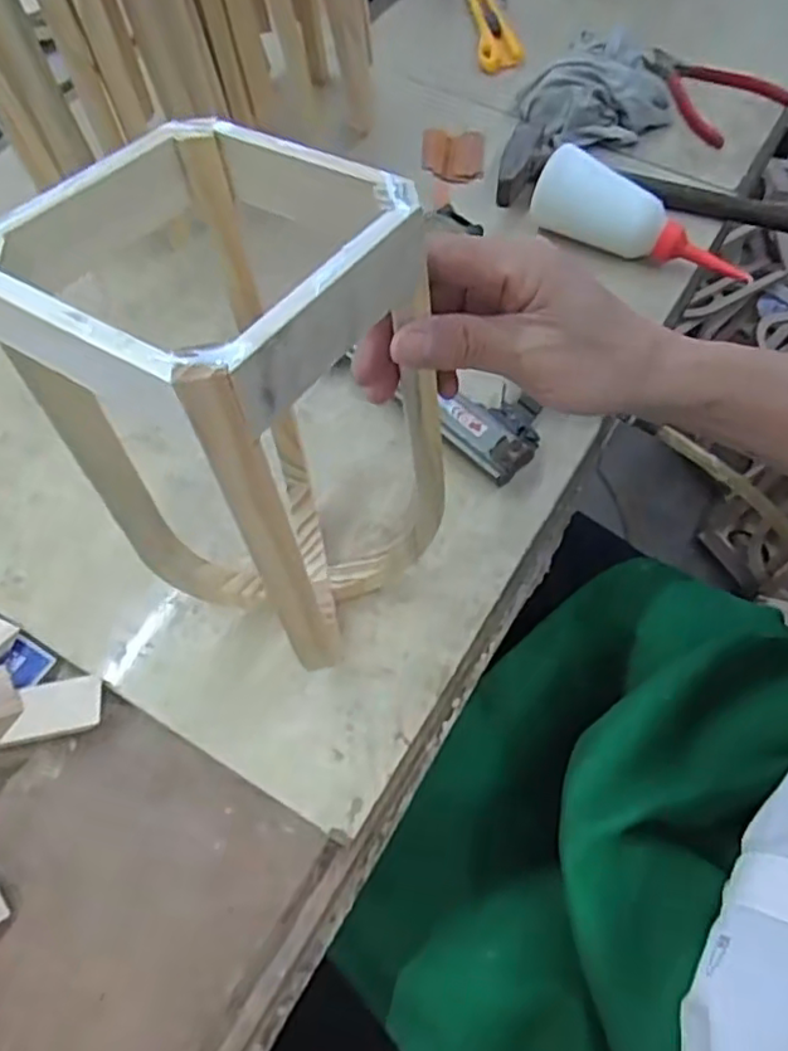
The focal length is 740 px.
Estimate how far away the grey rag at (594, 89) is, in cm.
67.7
